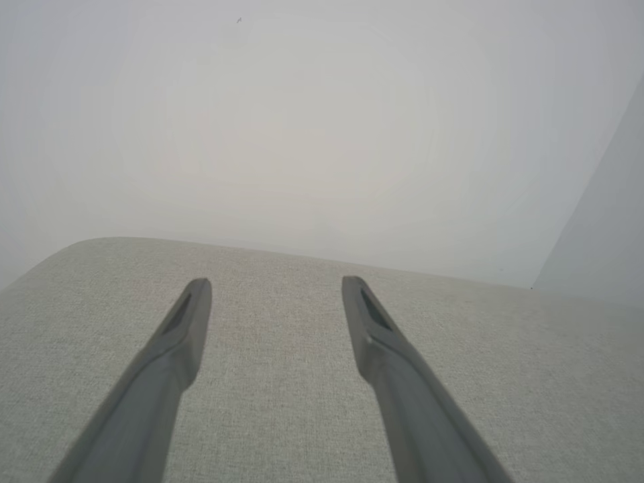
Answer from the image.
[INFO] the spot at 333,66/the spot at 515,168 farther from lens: The spot at 515,168.
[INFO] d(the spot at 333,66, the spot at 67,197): 23.6 in.
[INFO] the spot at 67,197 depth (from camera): 25.2 in.
